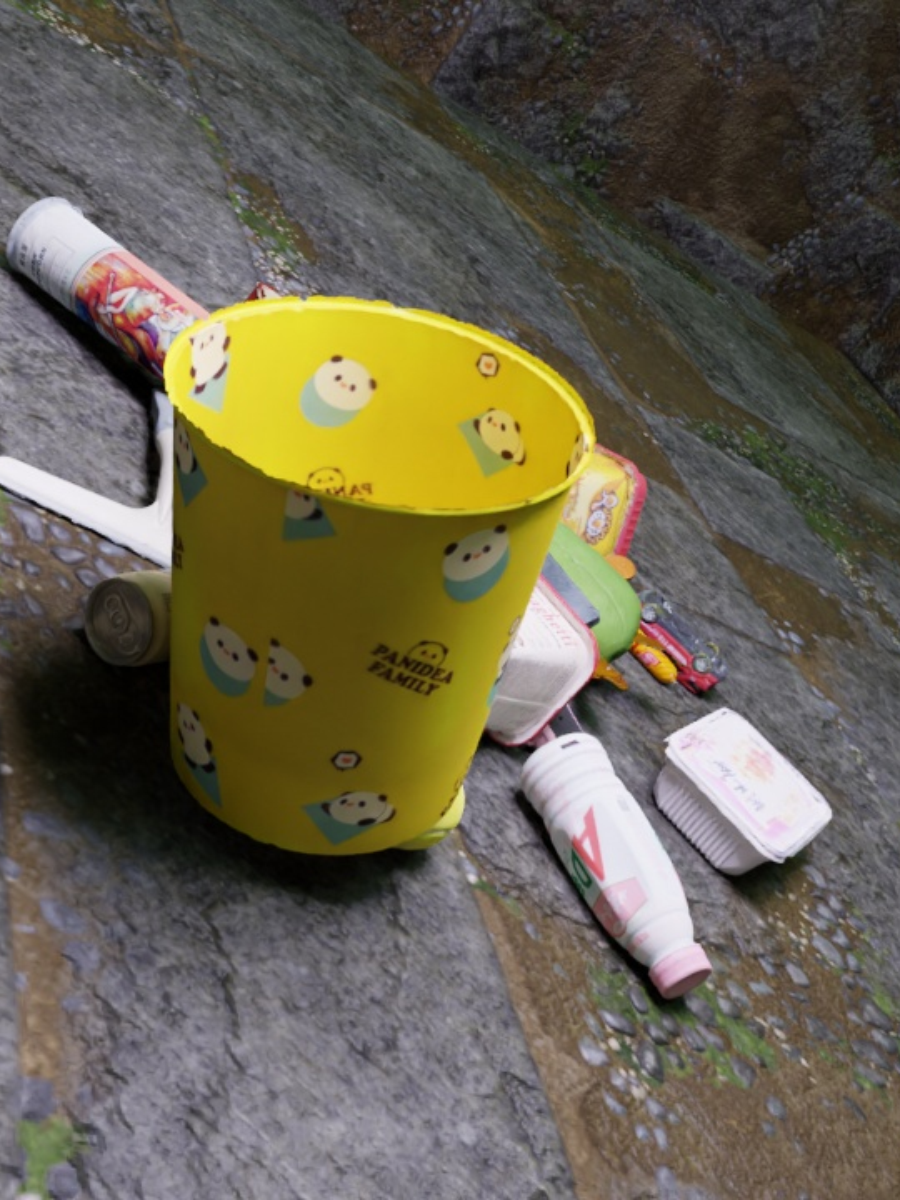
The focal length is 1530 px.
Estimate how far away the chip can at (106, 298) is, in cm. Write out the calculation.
Opposite edges: (18, 215), (174, 338)
Physical span across the line of sight: about 16.1 cm
Span in pixels = sqrt((174 - 18)^2 + (338 - 215)^2) = 199 px
Distance from the camera = focal length * physical span / span in pixels = 1530 * 16.1 / 199 = 123.8 cm
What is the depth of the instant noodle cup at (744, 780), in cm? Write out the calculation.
Opposite edges: (673, 732), (795, 855)
Physical span across the line of sight: about 14.8 cm
Span in pixels = sqrt((795 - 673)^2 + (855 - 732)^2) = 173 px
Distance from the camera = focal length * physical span / span in pixels = 1530 * 14.8 / 173 = 130.9 cm
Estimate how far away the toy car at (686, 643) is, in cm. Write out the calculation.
Opposite edges: (637, 592), (723, 678)
Physical span across the line of sight: about 12.0 cm
Span in pixels = sqrt((723 - 637)^2 + (678 - 592)^2) = 122 px
Distance from the camera = focal length * physical span / span in pixels = 1530 * 12.0 / 122 = 150.5 cm
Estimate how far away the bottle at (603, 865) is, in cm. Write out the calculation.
Opposite edges: (544, 743), (692, 989)
Physical span across the line of sight: about 20.5 cm
Span in pixels = sqrt((692 - 544)^2 + (989 - 743)^2) = 287 px
Distance from the camera = focal length * physical span / span in pixels = 1530 * 20.5 / 287 = 109.3 cm
